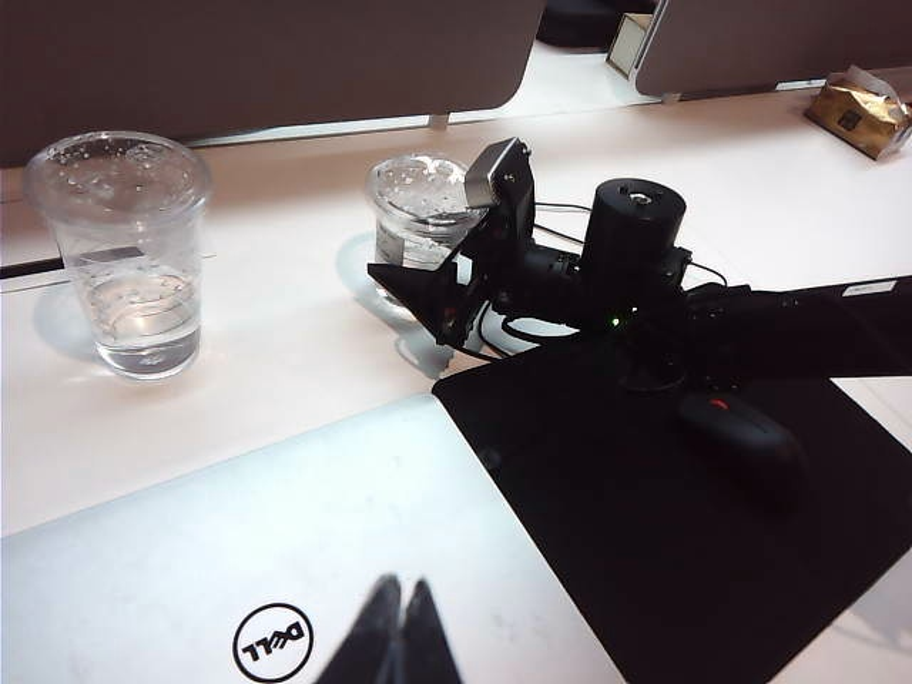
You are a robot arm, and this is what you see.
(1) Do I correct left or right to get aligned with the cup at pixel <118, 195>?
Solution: left
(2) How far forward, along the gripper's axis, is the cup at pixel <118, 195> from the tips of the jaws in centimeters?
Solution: 28.6
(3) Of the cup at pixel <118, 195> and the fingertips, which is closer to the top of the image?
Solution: the cup at pixel <118, 195>
